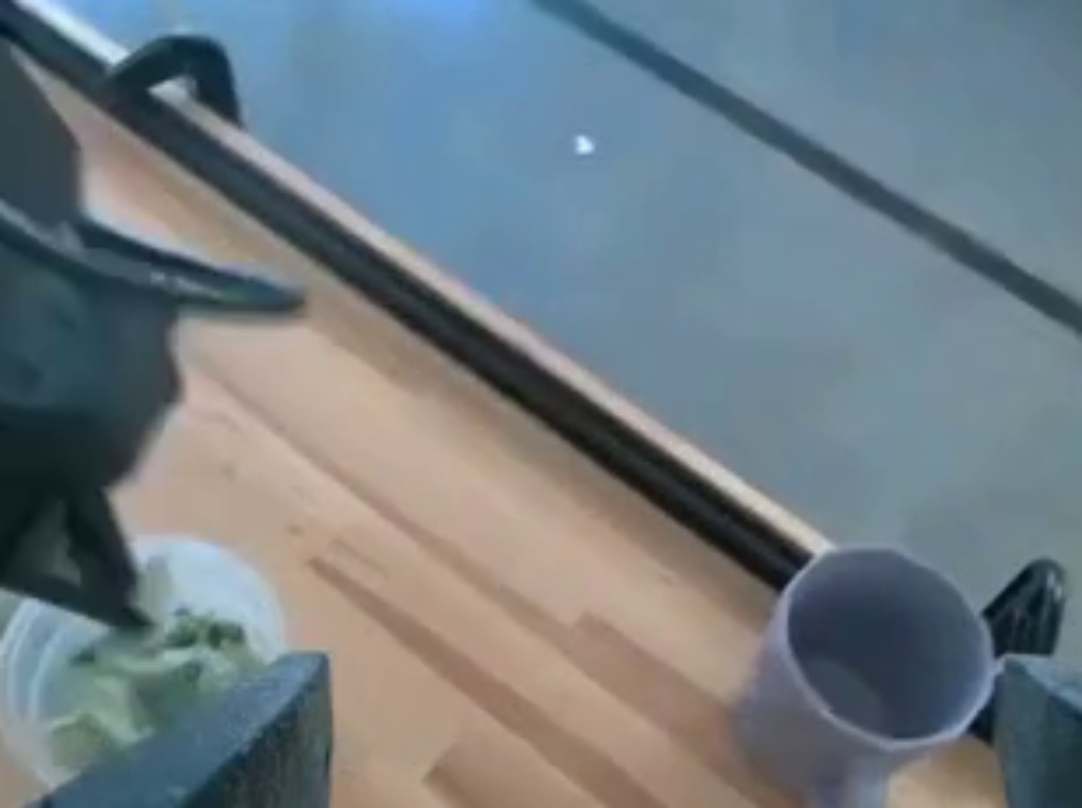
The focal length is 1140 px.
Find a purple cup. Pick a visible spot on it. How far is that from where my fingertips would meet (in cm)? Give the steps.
Where the fingertips would meet: at (687, 697), depth ≈ 10.9 cm
Purple cup: at (873, 673), depth ≈ 50.0 cm
Ahead = object depth - fingertip depth = 50.0 - 10.9 = 39.1 cm
Right of the fingertips ≈ 12.0 cm
Down from the fingertips ≈ 5.6 cm
Straight-line distance = √(ahead² + right² + down²) = √(39.1² + 12.0² + 5.6²) = 41.3 cm
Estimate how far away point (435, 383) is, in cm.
60.9
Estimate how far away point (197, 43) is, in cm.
66.5
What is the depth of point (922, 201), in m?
2.001
